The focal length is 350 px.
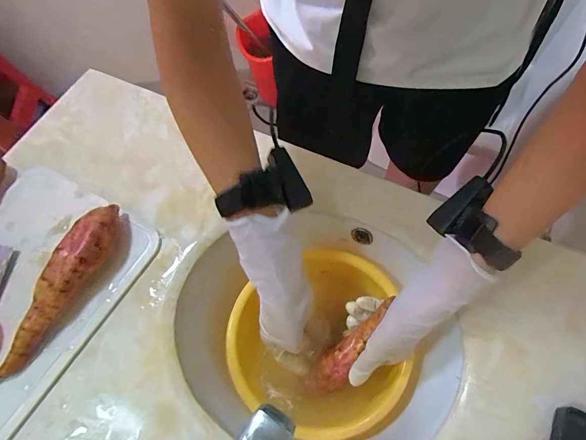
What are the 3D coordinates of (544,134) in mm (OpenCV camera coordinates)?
(209, -70, 277)

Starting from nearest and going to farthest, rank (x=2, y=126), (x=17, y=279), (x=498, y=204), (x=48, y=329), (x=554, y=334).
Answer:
(x=498, y=204)
(x=554, y=334)
(x=48, y=329)
(x=17, y=279)
(x=2, y=126)

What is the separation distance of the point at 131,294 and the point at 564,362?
0.469m

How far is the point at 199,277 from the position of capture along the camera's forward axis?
432mm

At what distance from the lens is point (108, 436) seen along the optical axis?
13.79 inches

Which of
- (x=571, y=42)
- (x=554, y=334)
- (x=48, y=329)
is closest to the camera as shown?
(x=554, y=334)

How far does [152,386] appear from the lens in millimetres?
364

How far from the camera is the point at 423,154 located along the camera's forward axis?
604 mm

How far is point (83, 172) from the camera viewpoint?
49.2 cm

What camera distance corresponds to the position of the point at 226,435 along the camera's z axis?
338 millimetres

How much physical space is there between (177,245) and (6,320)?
7.52 inches

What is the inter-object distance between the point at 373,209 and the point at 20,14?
1.594 metres

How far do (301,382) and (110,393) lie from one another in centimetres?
21.1

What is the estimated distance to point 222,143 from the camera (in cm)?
33.9

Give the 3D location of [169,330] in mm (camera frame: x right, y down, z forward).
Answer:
(-133, 122, 390)

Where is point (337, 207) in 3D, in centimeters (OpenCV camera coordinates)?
(5.7, -1.5, 43.9)

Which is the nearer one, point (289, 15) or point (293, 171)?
point (293, 171)

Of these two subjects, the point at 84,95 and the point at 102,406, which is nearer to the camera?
the point at 102,406

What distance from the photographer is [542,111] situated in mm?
585

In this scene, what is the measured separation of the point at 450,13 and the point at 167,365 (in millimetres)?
472

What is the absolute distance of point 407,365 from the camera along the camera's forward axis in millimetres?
413

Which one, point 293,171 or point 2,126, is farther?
point 2,126

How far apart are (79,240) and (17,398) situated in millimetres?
167
